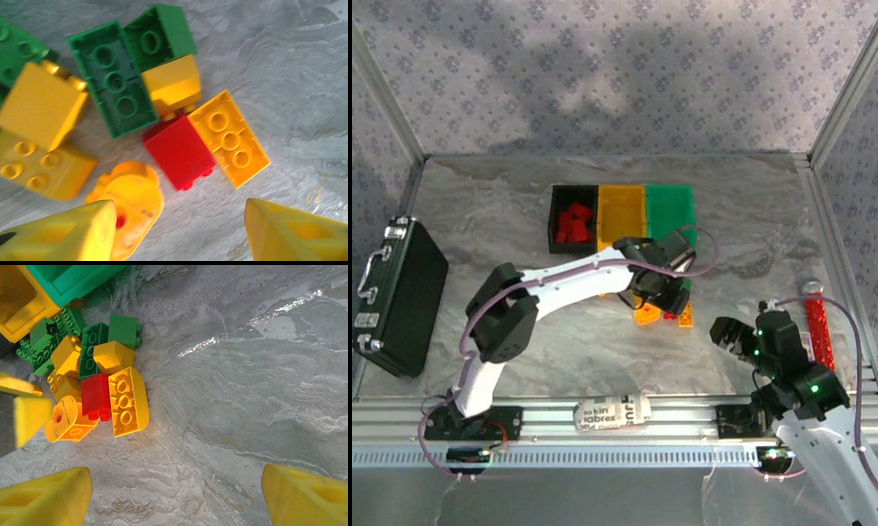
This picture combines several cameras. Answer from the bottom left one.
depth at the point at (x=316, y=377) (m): 0.15
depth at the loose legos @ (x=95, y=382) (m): 0.22
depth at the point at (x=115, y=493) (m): 0.22
